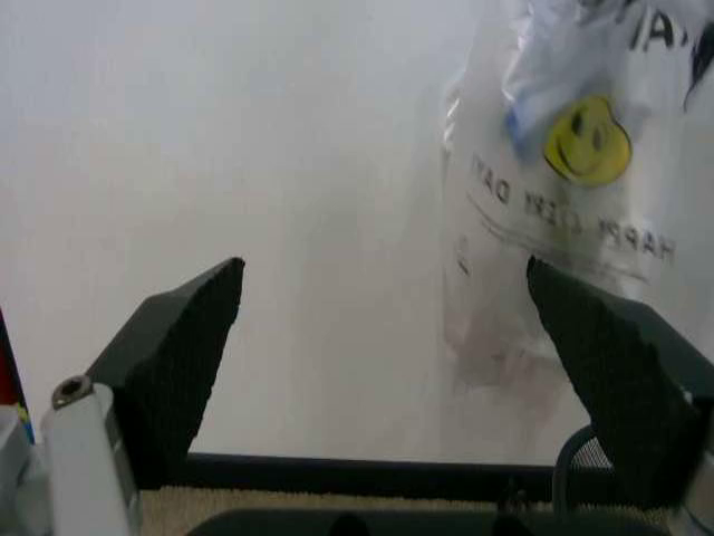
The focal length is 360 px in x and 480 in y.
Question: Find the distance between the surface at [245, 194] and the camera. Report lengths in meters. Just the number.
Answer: 0.488

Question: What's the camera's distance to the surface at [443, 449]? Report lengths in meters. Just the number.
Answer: 0.569

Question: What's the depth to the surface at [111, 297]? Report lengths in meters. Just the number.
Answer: 0.529

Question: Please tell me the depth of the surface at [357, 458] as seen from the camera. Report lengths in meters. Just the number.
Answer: 0.578

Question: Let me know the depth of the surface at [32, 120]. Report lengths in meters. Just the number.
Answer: 0.475

